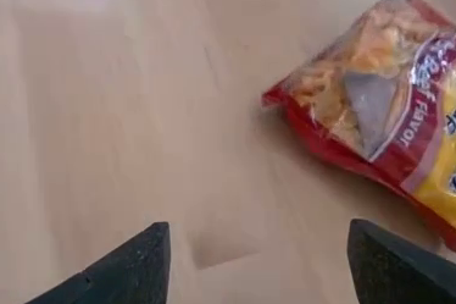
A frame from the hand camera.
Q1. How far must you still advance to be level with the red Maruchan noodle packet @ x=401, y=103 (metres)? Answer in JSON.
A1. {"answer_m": 0.082}

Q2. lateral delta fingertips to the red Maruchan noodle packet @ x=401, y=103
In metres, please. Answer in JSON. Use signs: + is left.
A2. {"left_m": -0.070}

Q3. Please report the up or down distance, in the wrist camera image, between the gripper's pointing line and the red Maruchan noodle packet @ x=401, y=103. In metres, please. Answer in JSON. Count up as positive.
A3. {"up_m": 0.024}

